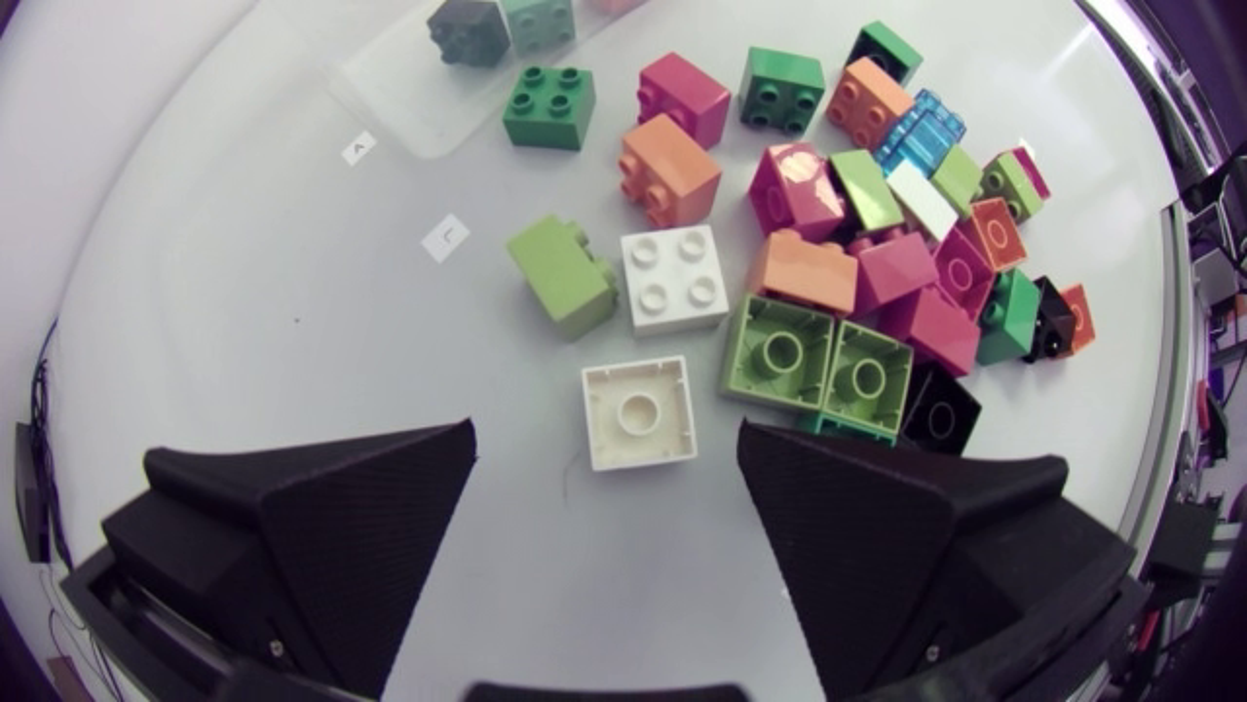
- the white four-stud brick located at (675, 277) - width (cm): 3.2
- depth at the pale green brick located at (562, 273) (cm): 13.2
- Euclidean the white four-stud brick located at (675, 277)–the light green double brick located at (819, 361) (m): 0.055
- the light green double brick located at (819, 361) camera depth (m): 0.130
